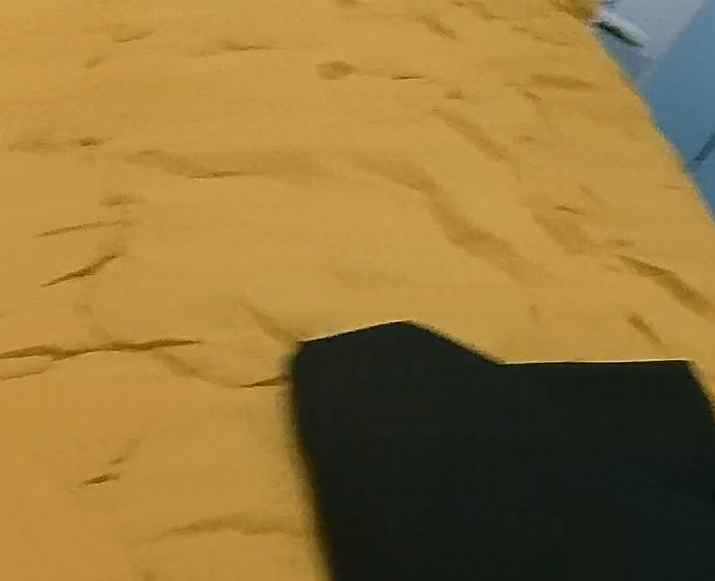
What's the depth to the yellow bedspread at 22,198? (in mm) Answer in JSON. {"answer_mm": 348}
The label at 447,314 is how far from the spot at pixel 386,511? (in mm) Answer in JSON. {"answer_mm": null}
